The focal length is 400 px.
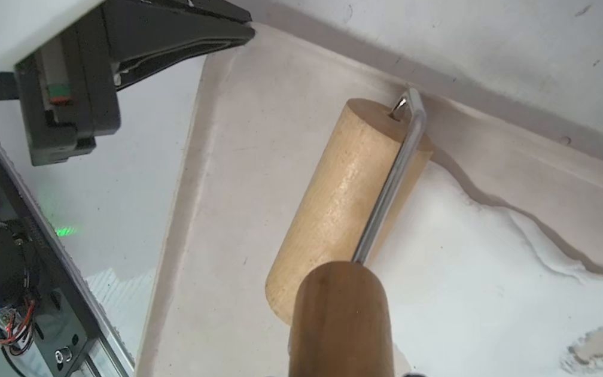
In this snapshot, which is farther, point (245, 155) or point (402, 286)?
point (245, 155)

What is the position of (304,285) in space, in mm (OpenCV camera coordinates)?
(1, 23, 107)

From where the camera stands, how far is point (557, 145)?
0.509 ft

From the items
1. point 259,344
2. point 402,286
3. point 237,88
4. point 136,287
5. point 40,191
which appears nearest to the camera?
point 402,286

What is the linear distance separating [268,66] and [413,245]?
11.2 cm

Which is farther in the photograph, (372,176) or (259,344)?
(259,344)

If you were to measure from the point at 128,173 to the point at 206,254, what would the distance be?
3.22 inches

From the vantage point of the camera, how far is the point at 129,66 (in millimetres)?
185

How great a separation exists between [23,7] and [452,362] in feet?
0.675

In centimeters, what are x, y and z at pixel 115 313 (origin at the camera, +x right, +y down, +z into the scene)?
(-13.9, 8.7, 31.2)

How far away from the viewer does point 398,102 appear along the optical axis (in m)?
0.165

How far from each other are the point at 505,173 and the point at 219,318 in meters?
0.183

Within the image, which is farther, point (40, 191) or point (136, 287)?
point (40, 191)

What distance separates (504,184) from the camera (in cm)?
16.7

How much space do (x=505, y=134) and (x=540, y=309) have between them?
0.225ft

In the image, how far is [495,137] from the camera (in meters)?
0.165

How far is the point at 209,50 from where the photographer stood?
205 mm

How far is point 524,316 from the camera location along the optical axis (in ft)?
0.559

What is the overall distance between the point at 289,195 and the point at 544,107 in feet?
0.407

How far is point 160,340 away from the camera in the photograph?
29.1 cm

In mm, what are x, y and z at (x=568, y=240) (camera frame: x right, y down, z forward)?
(106, 19, 160)

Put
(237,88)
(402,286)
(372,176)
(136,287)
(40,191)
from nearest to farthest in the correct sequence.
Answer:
(372,176)
(402,286)
(237,88)
(136,287)
(40,191)

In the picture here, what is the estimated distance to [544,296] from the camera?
0.166 meters
